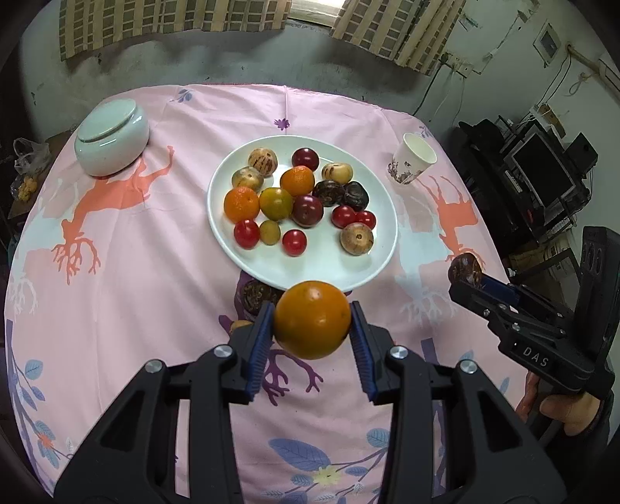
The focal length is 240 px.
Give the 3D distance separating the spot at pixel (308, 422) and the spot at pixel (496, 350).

35.3 centimeters

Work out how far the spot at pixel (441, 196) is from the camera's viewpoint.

Around 42.9 centimeters.

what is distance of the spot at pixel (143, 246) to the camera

24.0 centimeters or so.

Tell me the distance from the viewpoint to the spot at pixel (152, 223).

25.6 centimeters from the camera.

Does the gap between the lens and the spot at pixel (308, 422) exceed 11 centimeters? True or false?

true

